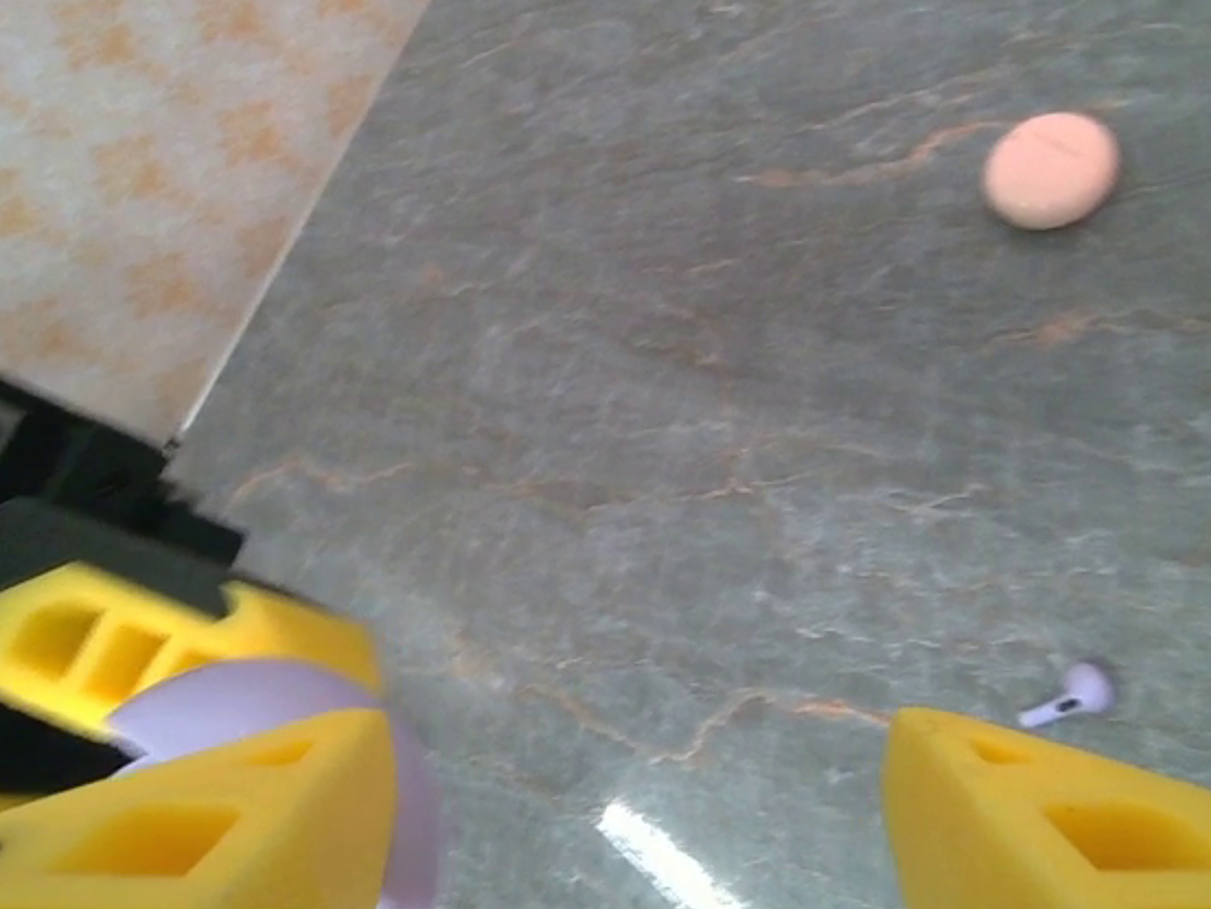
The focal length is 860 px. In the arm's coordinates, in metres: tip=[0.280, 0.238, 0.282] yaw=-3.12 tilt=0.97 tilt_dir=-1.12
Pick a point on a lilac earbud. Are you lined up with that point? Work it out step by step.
Lilac earbud: at (1087, 693)
Spot straight below the gripper: (1027, 770)
Error right in the picture ~ 0.026 m
Error up in the picture ~ 0.024 m
Picture right, in the arm's axes = (cos(yaw), sin(yaw)) = (cos(-3.12), sin(-3.12)) = (-1.000, -0.022)
Picture up, in the arm's axes = (-sin(yaw), cos(yaw)) = (0.022, -1.000)
Move = error right * picture right + error up * picture up = 0.026 * (-1.000, -0.022) + 0.024 * (0.022, -1.000) = (-0.025, -0.025) m
Target = tip + move = (0.280, 0.238) + (-0.025, -0.025) = (0.255, 0.213) m
Length of the move = sqrt((-0.025)**2 + (-0.025)**2) = 0.035 m
Lined up (within 0.02 m)? 0.035 >= 0.02, so no
